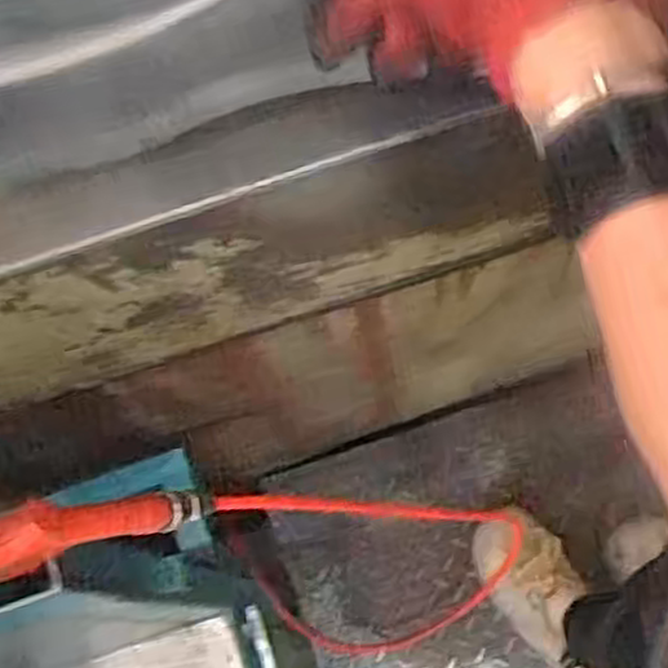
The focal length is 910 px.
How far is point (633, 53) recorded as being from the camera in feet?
0.94

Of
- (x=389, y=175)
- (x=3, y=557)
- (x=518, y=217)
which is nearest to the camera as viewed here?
(x=3, y=557)

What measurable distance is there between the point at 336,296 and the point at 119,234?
0.21 m

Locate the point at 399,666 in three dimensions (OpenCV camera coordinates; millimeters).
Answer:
(83, 421, 1120)

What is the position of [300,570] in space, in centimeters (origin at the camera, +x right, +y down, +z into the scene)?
(-4.3, 30.4, 115.3)

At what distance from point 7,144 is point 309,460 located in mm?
765

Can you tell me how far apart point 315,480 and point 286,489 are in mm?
40

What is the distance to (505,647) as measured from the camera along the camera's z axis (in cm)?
110.9

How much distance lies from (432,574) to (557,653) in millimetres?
187

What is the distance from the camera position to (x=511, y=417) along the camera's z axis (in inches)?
47.77

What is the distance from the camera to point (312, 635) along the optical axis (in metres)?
1.12

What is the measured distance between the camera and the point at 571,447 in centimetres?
119.5

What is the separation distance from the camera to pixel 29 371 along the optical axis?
0.61 metres

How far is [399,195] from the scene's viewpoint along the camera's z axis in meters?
0.55

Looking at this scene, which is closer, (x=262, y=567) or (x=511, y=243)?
(x=511, y=243)

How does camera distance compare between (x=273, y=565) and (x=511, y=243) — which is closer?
(x=511, y=243)

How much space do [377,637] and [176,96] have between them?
811mm

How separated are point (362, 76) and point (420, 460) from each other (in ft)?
2.53

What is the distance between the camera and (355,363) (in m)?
0.87

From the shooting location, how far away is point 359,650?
3.541 ft

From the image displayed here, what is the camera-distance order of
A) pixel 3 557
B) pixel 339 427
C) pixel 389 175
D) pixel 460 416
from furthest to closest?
1. pixel 460 416
2. pixel 339 427
3. pixel 389 175
4. pixel 3 557

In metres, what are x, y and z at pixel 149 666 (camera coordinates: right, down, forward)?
(-0.172, 0.309, 0.838)

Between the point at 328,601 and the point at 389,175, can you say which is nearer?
the point at 389,175
